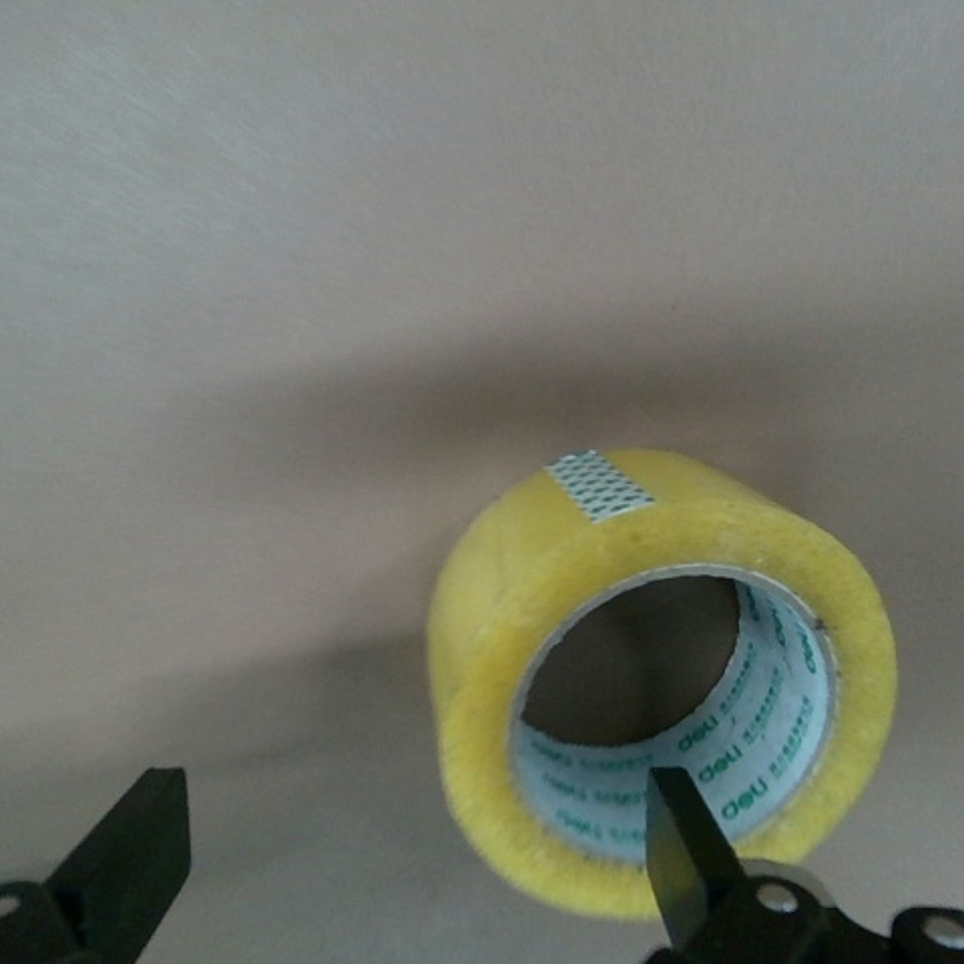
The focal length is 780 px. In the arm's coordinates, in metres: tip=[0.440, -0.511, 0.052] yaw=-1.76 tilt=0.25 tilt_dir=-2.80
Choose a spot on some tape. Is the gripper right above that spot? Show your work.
Tape: at (483, 665)
Spot straight below the gripper: (406, 675)
Offset right in the picture ~ 0.013 m
Offset up in the picture ~ 0.032 m
Picture right, in the arm's axes = (cos(yaw), sin(yaw)) = (cos(-1.76), sin(-1.76)) = (-0.188, -0.982)
Picture up, in the arm's axes = (-sin(yaw), cos(yaw)) = (0.982, -0.188)
Move = offset right * picture right + offset up * picture up = 0.013 * (-0.188, -0.982) + 0.032 * (0.982, -0.188) = (0.029, -0.019) m
Goal = tip + move = (0.440, -0.511) + (0.029, -0.019) = (0.469, -0.530) m
Length of the move = sqrt(0.029**2 + (-0.019)**2) = 0.035 m
Lined up (within 0.02 m)? 0.035 >= 0.02, so no
